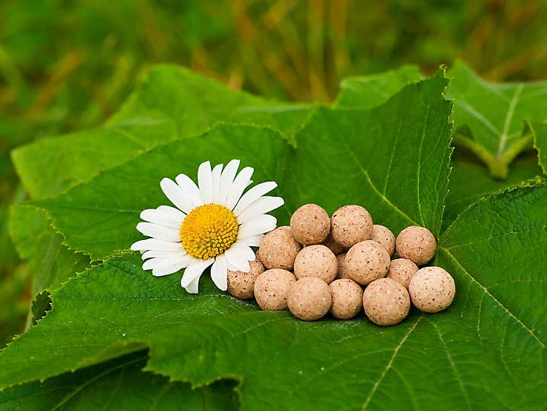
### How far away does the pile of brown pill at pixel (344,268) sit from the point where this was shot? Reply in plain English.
It's about 0.25 m away.

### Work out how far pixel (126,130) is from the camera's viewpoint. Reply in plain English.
0.36 m.

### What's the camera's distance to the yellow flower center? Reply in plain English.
The camera is 0.26 m from the yellow flower center.

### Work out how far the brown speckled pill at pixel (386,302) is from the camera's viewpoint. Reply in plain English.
Close to 0.24 m.

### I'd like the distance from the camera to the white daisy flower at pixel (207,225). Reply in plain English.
Maybe 0.26 m.

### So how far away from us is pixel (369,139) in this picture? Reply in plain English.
It's 0.28 m away.

